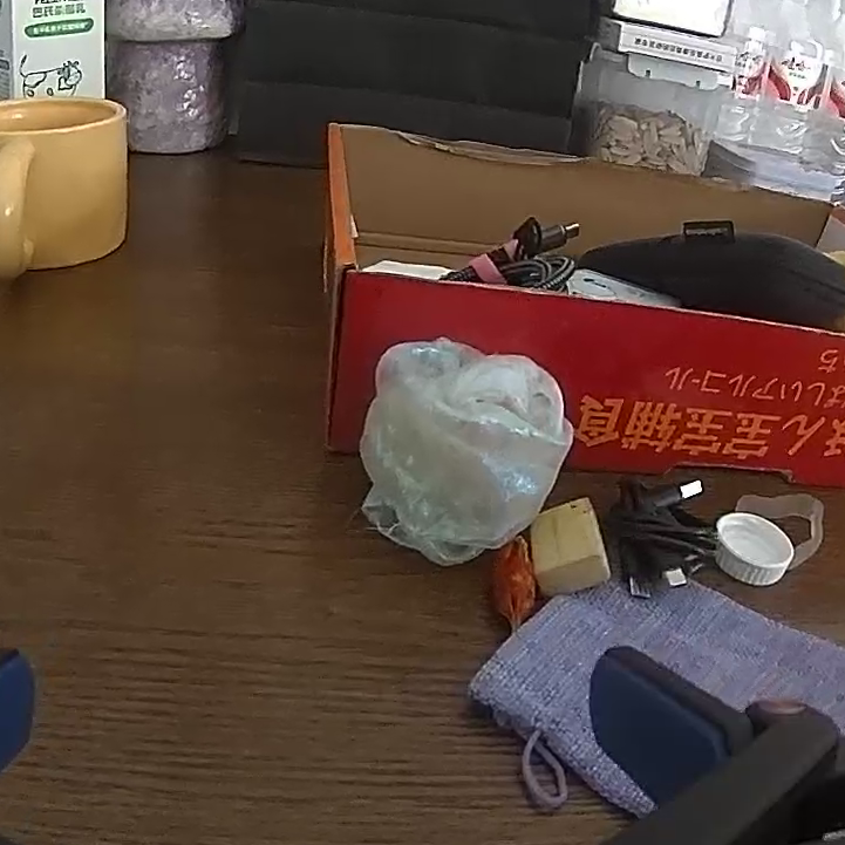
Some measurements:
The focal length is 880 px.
How wide is the pale plastic bag at pixel [465, 443], so I know how far to open the claw?
Answer: 6.0cm
How far from the pale plastic bag at pixel [465, 443] is the cardboard box at pixel [660, 390]?
Answer: 9.8cm
Compare the depth of the yellow mug at pixel [41, 168] and the pale plastic bag at pixel [465, 443]. Which is farther?
Answer: the yellow mug
